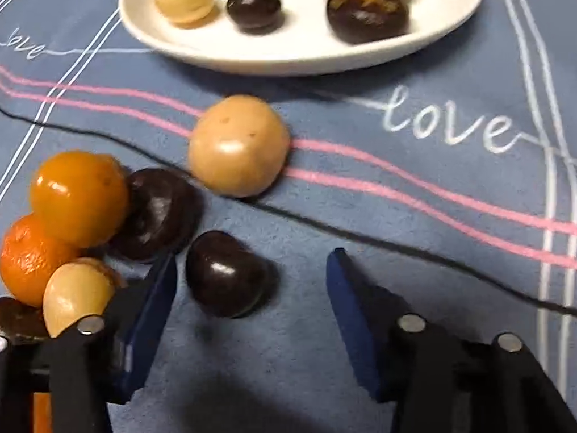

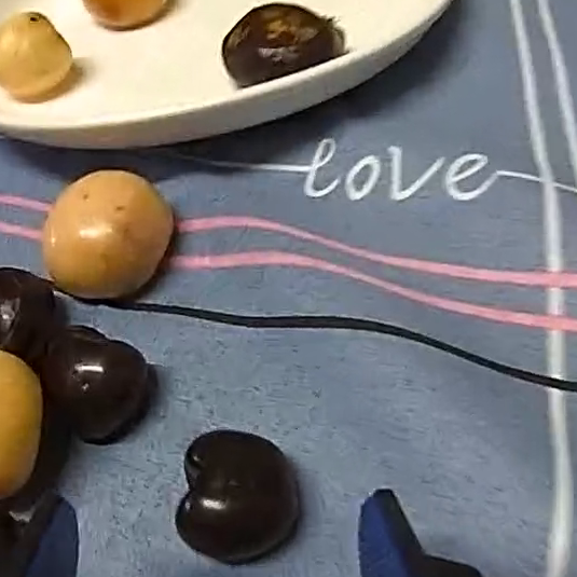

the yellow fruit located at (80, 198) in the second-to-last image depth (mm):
110
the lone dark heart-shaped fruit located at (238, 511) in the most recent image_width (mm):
27
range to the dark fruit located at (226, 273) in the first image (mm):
114
